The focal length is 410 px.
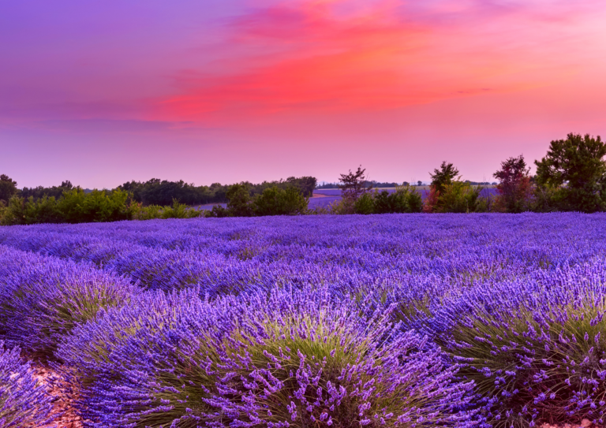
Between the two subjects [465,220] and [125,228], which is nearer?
[465,220]

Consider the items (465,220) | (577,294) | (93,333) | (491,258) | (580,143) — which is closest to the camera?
(577,294)

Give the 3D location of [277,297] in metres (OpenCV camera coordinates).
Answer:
(-0.14, 0.45, 2.16)

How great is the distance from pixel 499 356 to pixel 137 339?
1741 mm

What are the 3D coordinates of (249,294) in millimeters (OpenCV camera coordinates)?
(-391, 591, 2980)

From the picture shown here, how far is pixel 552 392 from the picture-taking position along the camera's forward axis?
182 centimetres

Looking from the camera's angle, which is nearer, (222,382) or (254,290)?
(222,382)

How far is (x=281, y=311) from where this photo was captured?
2082 mm

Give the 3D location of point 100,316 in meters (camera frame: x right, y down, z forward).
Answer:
(-1.47, 0.75, 2.95)

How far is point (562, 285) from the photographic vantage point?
2160mm

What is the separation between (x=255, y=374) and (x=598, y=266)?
2426 mm

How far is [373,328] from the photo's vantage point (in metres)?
2.02

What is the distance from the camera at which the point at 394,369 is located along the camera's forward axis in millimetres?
1673

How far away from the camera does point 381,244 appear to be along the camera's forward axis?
465 centimetres

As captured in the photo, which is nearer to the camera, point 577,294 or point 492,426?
point 492,426

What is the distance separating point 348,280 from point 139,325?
1361 millimetres

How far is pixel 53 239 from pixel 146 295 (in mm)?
4886

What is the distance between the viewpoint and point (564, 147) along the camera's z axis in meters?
18.8

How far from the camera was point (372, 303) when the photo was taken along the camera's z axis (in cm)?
243

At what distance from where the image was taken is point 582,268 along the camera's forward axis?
2689 mm

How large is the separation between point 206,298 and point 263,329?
0.87 metres

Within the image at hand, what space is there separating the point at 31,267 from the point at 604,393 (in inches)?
182

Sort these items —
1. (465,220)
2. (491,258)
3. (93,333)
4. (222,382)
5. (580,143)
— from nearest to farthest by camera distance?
(222,382)
(93,333)
(491,258)
(465,220)
(580,143)
